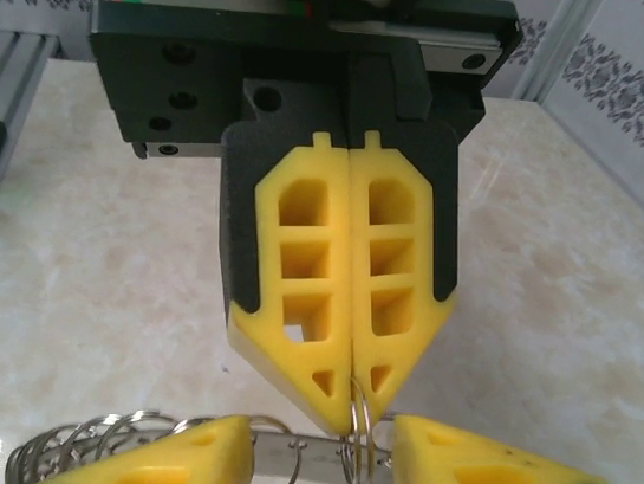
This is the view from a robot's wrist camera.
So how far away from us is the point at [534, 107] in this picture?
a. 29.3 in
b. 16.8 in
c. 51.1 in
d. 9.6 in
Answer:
a
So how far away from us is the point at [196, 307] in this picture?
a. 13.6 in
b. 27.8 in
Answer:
a
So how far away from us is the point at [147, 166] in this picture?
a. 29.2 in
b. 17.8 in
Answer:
b
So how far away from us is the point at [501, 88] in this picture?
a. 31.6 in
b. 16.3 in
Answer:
a
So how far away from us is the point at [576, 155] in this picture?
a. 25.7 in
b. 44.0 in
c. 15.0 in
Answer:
a
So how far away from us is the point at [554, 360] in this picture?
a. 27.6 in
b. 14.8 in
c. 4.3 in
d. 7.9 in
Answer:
b
